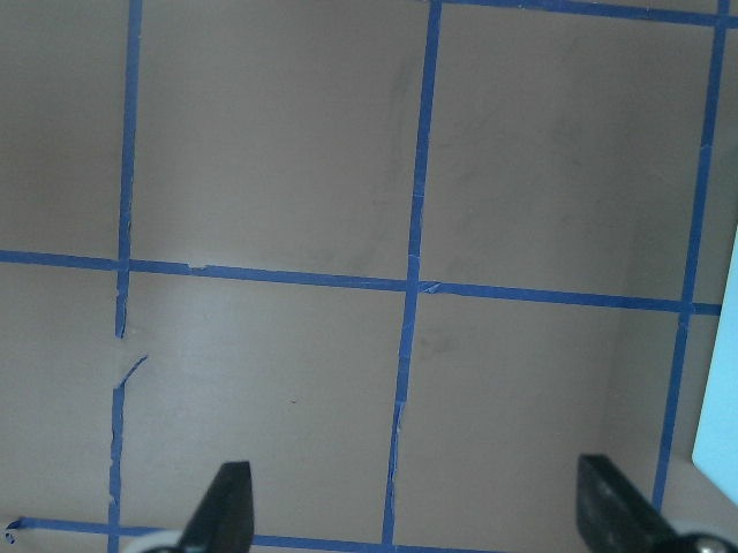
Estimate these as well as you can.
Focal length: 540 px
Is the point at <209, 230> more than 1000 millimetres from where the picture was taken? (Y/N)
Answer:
N
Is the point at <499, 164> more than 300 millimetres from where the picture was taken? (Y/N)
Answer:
Y
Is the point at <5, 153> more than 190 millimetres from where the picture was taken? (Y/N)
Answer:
Y
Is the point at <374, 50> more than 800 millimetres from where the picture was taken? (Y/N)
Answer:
N
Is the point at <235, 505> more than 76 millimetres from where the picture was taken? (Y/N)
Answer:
Y
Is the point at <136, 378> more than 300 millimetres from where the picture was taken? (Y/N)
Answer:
Y
